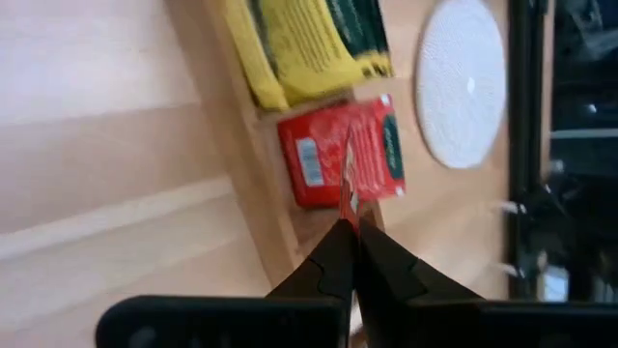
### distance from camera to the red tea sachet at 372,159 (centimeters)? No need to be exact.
20 cm

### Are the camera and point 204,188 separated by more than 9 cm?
yes

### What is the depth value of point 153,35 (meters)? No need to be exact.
0.17 m

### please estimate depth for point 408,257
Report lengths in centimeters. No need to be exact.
8 cm

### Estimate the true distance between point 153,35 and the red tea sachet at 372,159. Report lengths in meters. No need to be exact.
0.14 m

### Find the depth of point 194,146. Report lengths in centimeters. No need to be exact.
19 cm

